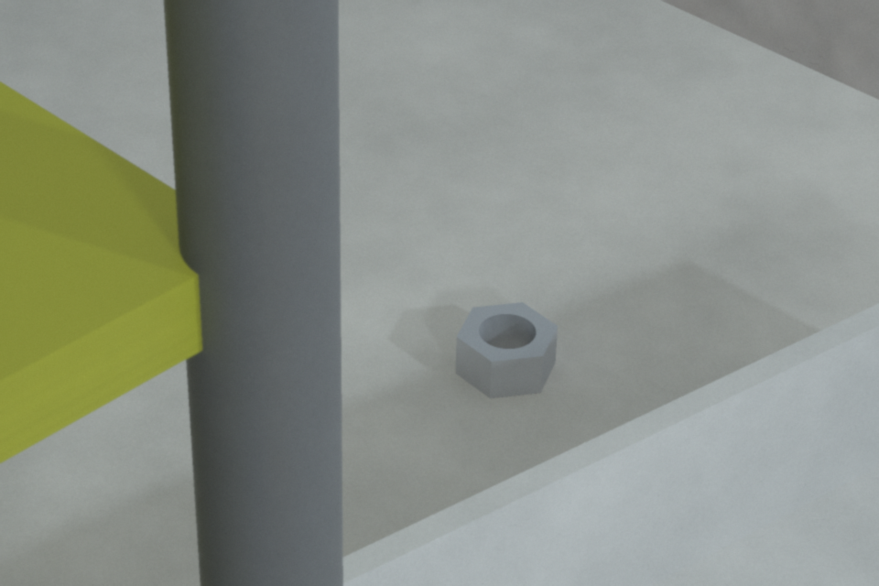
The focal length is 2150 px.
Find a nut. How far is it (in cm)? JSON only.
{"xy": [506, 350], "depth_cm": 60.5}
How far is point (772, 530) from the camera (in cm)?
56.2
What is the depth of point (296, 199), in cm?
27.6
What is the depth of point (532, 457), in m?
0.589
